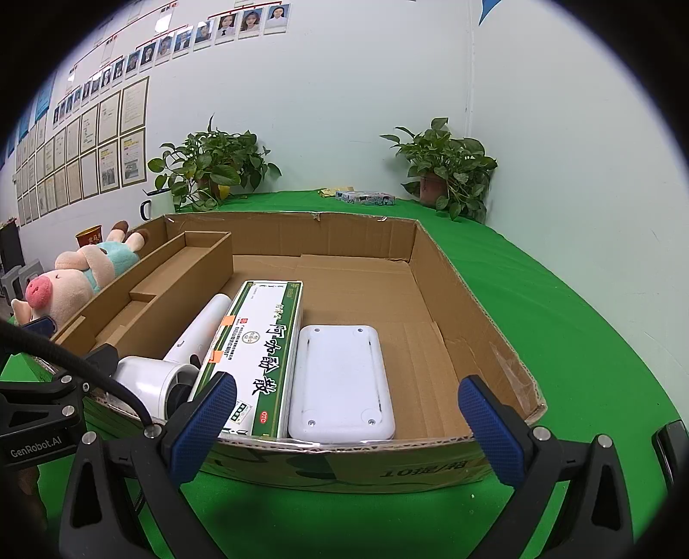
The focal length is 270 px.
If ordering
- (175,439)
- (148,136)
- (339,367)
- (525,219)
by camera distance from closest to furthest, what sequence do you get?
(175,439)
(339,367)
(525,219)
(148,136)

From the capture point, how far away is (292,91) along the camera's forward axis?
33.83 inches

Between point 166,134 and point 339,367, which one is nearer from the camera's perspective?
point 339,367

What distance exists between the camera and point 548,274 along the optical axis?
47.5 cm

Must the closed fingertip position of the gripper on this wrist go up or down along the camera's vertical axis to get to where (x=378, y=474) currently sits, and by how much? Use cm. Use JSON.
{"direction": "down", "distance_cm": 4.7}

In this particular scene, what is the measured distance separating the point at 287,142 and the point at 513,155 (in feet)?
2.908

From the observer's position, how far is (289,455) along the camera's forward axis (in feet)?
0.295

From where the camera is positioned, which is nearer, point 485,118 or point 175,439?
point 175,439

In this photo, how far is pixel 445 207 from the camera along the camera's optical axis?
83.5 centimetres

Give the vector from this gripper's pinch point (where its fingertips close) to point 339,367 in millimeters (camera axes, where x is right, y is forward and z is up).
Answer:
(-5, 43, -10)

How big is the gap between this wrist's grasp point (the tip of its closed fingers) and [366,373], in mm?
43

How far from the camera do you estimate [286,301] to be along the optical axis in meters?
0.225

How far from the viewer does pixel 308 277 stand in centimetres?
35.6

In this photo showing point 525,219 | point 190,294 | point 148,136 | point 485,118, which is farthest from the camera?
point 148,136

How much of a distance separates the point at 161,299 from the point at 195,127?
122.9 centimetres

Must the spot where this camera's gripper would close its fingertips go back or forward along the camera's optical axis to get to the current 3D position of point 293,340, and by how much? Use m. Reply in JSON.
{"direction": "forward", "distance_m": 0.057}

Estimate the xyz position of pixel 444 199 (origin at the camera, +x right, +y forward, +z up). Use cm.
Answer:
(33.8, 81.9, 33.4)

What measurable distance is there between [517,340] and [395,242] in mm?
234

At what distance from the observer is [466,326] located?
0.199m

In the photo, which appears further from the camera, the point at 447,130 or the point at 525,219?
the point at 447,130

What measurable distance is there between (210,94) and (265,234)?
106.1cm

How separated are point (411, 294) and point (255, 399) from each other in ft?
0.791

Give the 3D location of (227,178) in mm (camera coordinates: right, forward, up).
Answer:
(-411, 793, 415)

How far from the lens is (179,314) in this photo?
21.0cm

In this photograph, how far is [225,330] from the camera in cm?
18.6

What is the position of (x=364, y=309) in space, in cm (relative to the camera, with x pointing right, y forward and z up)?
(2.2, 29.5, -1.3)

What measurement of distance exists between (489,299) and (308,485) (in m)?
0.343
